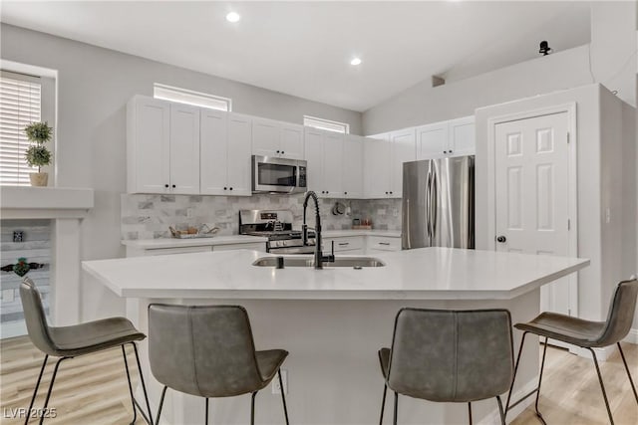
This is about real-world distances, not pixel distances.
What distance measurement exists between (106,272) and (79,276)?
2049 mm

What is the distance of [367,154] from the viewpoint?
553 centimetres

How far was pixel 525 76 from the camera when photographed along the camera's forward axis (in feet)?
14.1

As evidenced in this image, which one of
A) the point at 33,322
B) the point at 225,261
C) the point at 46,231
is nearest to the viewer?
the point at 33,322

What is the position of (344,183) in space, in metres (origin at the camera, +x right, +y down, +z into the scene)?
(0.35, -0.40, 5.31)

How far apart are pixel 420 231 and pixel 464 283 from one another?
9.44ft

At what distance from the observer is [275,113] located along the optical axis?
492 cm

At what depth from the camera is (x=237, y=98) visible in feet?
14.9

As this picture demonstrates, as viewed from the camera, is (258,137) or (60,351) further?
(258,137)

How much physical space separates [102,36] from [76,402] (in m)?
3.02

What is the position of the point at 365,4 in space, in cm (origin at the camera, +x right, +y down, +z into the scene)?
(43, -195, 358)

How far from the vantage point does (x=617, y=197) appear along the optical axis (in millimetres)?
3371

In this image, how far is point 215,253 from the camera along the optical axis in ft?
8.29

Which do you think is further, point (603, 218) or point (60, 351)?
point (603, 218)

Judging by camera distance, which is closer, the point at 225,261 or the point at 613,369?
the point at 225,261

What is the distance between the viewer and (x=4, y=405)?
2332mm

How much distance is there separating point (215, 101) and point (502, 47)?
340 cm

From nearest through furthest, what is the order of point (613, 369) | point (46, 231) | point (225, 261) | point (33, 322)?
1. point (33, 322)
2. point (225, 261)
3. point (613, 369)
4. point (46, 231)

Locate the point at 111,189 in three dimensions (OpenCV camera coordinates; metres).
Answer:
(-2.00, -0.22, 3.67)

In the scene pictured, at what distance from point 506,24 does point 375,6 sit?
1.57 m

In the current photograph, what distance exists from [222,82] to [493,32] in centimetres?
309

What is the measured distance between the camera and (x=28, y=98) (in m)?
3.44

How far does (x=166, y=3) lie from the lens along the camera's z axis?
3152 millimetres
